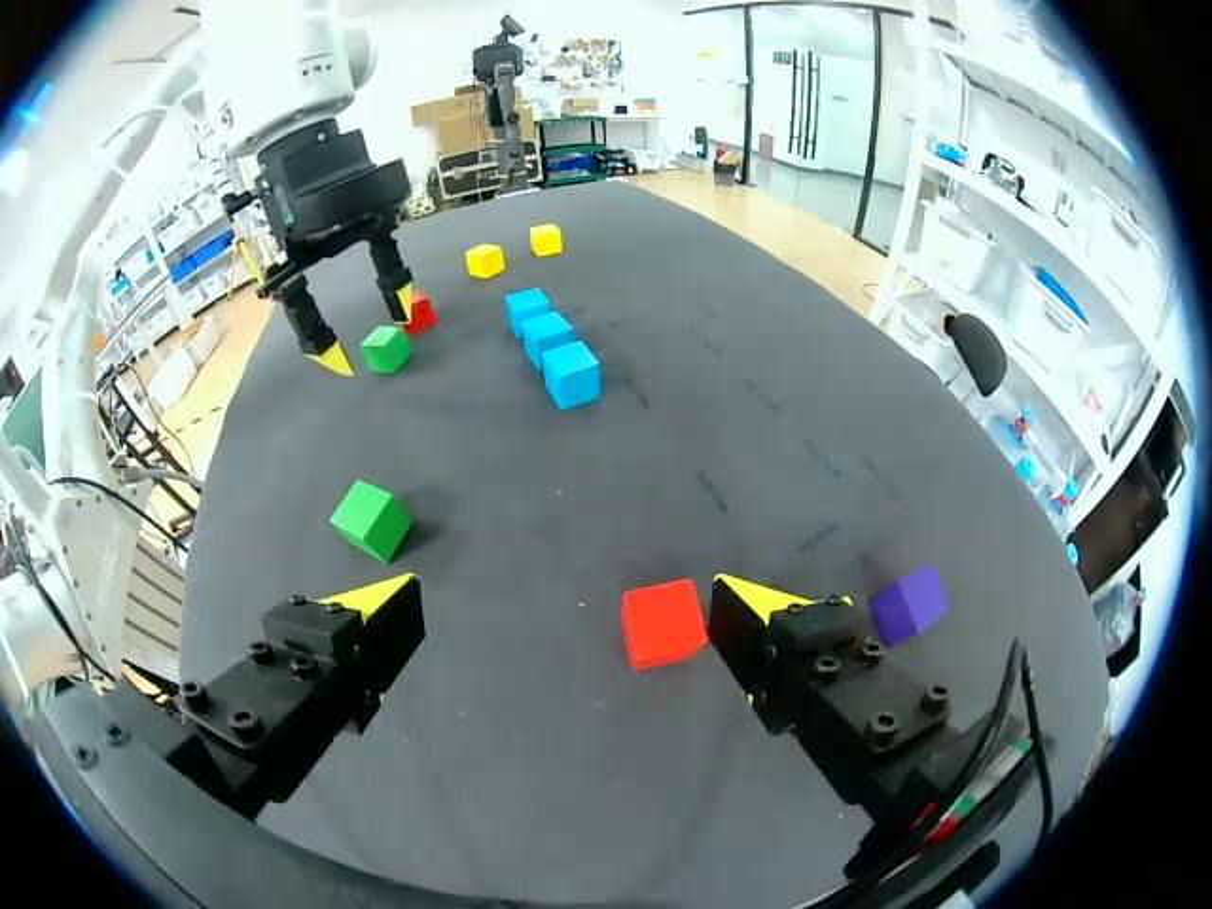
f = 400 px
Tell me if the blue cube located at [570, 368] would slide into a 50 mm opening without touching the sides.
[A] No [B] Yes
[B] Yes
